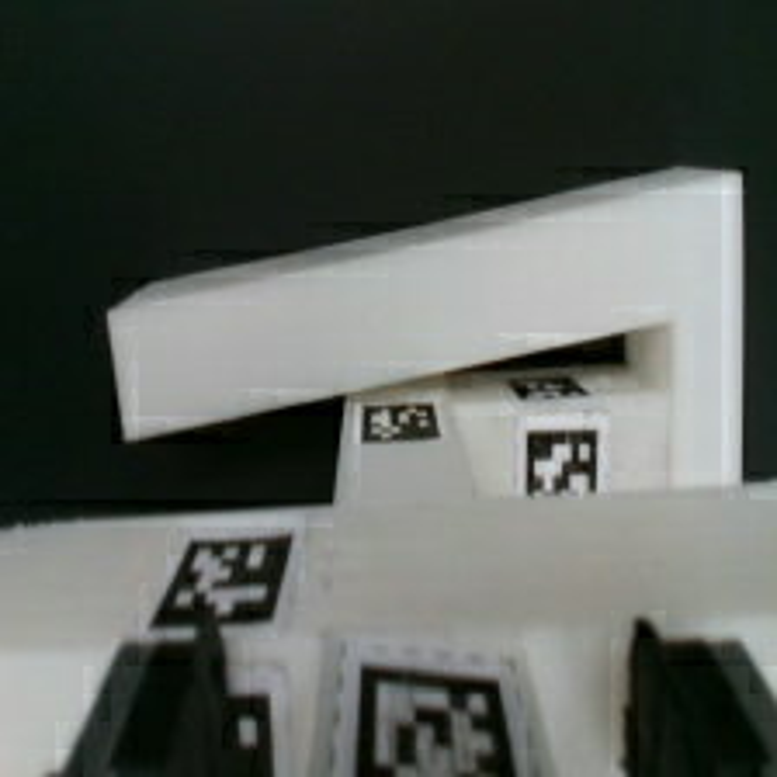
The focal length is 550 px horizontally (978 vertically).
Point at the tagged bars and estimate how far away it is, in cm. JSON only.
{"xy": [227, 574], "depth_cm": 9.1}
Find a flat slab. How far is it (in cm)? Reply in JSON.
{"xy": [417, 296], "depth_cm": 14.9}
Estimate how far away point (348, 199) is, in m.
0.169
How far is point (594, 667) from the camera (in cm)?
8.4
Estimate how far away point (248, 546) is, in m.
0.100
